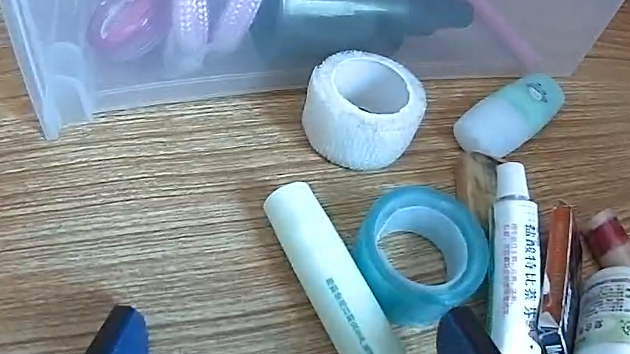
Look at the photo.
Q1. If I poke the blue tape roll at (x=424, y=212) on its left side, will it slide toward the centre of the photo?
A1. No

Q2. Which way would you flick the blue tape roll at (x=424, y=212), right or left from the camera's view, to widen its gap to the white bottle at (x=619, y=307)?
A2. Left

Q3. If this photo were rotated 90 degrees clockwise, would the white bottle at (x=619, y=307) end up below or above the white tape roll at (x=364, y=121)?
A3. Below

